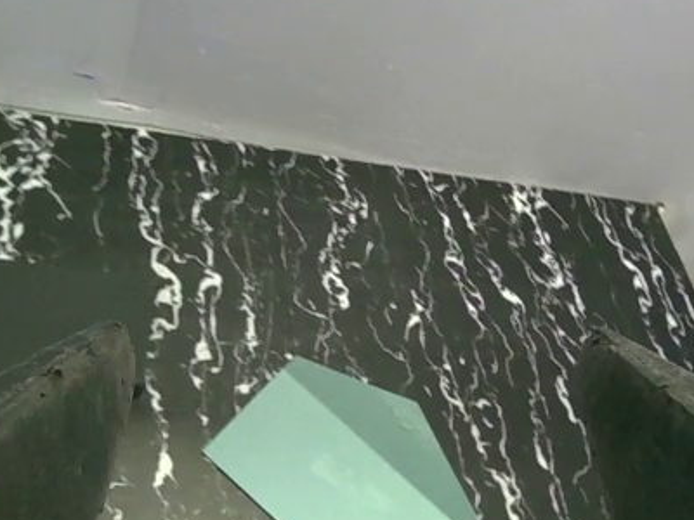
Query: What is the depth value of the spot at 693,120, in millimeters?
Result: 952
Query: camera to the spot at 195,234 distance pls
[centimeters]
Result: 73.0
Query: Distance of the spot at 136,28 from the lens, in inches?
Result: 27.7
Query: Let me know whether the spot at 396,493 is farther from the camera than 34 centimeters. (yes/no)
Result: yes
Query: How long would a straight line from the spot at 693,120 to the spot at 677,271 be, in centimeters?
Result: 20.3
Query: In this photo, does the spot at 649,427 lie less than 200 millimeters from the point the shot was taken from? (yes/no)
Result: yes
